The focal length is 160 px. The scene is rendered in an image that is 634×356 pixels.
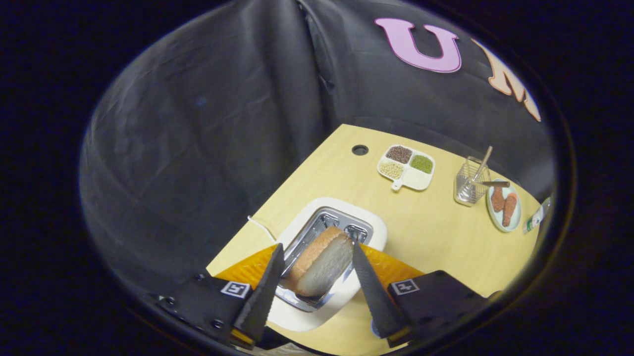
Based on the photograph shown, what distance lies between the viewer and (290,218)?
1.282 ft

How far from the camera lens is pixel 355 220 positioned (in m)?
0.186

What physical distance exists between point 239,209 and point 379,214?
543 mm

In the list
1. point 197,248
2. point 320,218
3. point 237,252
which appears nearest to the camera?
point 320,218

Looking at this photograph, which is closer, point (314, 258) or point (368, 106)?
point (314, 258)

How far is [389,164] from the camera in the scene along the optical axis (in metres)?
0.422

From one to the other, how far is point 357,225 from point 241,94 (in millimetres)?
580

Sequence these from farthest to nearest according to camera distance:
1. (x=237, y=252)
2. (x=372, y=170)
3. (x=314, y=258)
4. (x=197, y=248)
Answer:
(x=197, y=248) → (x=372, y=170) → (x=237, y=252) → (x=314, y=258)

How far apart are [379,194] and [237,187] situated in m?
0.504

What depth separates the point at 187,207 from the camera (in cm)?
43.3

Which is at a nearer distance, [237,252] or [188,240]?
[237,252]

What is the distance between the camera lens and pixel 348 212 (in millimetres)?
195

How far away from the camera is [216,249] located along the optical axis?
22.57 inches

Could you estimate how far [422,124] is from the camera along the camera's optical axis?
0.543m

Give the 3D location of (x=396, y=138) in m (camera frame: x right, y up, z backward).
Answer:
(0.269, 0.189, -0.515)

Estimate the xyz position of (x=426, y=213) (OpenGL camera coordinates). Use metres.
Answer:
(0.250, -0.080, -0.321)

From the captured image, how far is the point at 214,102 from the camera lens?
0.375 m

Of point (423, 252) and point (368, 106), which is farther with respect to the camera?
point (368, 106)

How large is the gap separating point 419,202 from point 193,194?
69.3cm

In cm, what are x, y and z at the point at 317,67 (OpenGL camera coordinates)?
(-1.5, 59.5, -54.3)

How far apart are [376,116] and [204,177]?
750 mm

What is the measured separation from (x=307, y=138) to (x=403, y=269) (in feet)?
2.341

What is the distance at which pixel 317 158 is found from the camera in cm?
52.0
